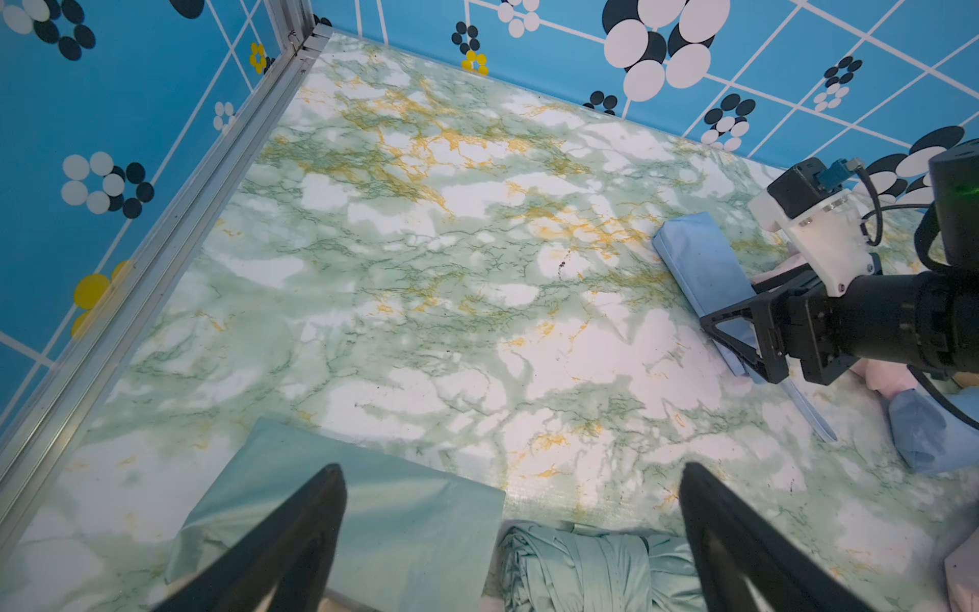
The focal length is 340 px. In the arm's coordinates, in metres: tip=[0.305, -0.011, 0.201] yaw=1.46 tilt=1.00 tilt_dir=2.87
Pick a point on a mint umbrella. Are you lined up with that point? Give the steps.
Mint umbrella: pixel (577, 573)
Going straight down, the gripper lands at: (449, 488)
Gap right in the image ≈ 0.084 m
Gap up in the image ≈ -0.045 m
Image right, in the arm's axes = (cos(yaw), sin(yaw)) = (cos(1.46), sin(1.46)) = (0.111, 0.994)
Image up, in the arm's axes = (-sin(yaw), cos(yaw)) = (-0.994, 0.111)
Move = gap right · image right + gap up · image up = 0.084 · (0.111, 0.994) + (-0.045) · (-0.994, 0.111) = (0.054, 0.079) m
New position = tip + move = (0.305, -0.011) + (0.054, 0.079) = (0.359, 0.068) m
Distance to move = √(0.054² + 0.079²) = 0.096 m
Lined up (within 0.02 m)? 0.096 ≥ 0.02, so no
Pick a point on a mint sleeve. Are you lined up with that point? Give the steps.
Mint sleeve: pixel (418, 526)
Going straight down, the gripper lands at: (449, 488)
Gap right in the image ≈ -0.018 m
Gap up in the image ≈ -0.019 m
Image right, in the arm's axes = (cos(yaw), sin(yaw)) = (cos(1.46), sin(1.46)) = (0.111, 0.994)
Image up, in the arm's axes = (-sin(yaw), cos(yaw)) = (-0.994, 0.111)
Move = gap right · image right + gap up · image up = -0.018 · (0.111, 0.994) + (-0.019) · (-0.994, 0.111) = (0.017, -0.020) m
New position = tip + move = (0.305, -0.011) + (0.017, -0.020) = (0.322, -0.031) m
Distance to move = √(0.017² + (-0.020)²) = 0.026 m
Lined up (within 0.02 m)? 0.026 ≥ 0.02, so no
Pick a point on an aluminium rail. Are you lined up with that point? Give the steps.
Aluminium rail: pixel (133, 276)
Going straight down, the gripper lands at: (449, 488)
Gap right in the image ≈ -0.288 m
Gap up in the image ≈ 0.158 m
Image right, in the arm's axes = (cos(yaw), sin(yaw)) = (cos(1.46), sin(1.46)) = (0.111, 0.994)
Image up, in the arm's axes = (-sin(yaw), cos(yaw)) = (-0.994, 0.111)
Move = gap right · image right + gap up · image up = -0.288 · (0.111, 0.994) + 0.158 · (-0.994, 0.111) = (-0.189, -0.269) m
New position = tip + move = (0.305, -0.011) + (-0.189, -0.269) = (0.116, -0.280) m
Distance to move = √((-0.189)² + (-0.269)²) = 0.329 m
Lined up (within 0.02 m)? 0.329 ≥ 0.02, so no
